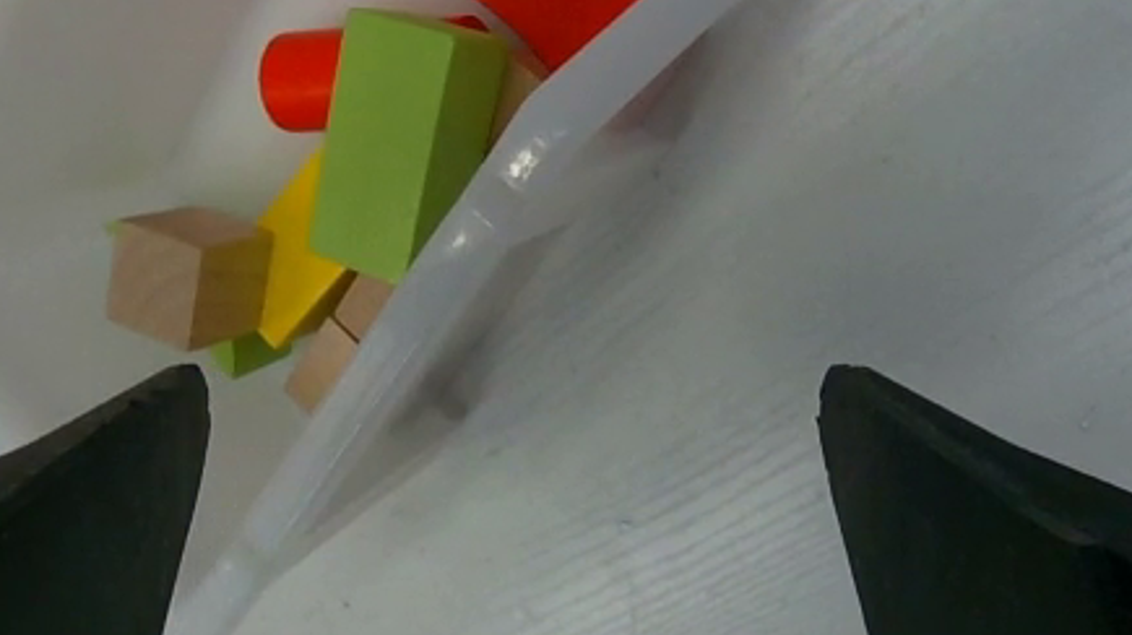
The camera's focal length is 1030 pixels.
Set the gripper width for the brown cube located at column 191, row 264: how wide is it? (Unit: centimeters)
My estimate is 3.2 centimeters.
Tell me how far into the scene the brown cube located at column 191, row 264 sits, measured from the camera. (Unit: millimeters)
Estimated at 214 millimeters.
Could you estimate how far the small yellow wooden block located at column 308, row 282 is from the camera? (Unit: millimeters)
I'd estimate 228 millimeters.
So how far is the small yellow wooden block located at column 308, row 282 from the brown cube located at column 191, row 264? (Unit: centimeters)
Around 2.6 centimeters, point to point.
